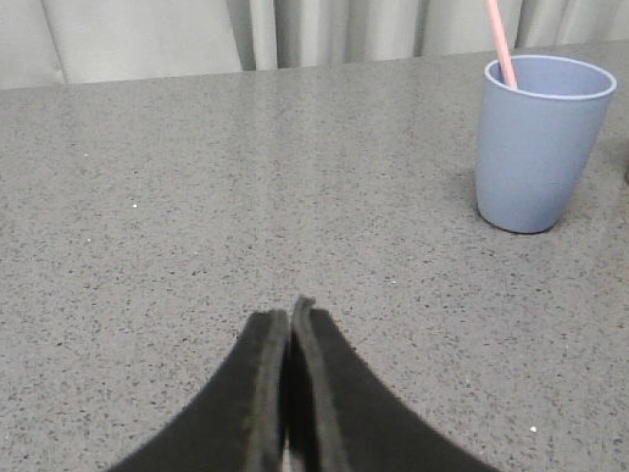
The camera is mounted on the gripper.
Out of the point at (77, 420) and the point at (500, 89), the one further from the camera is the point at (500, 89).
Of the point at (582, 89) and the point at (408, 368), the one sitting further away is the point at (582, 89).
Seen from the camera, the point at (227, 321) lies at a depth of 345 mm.
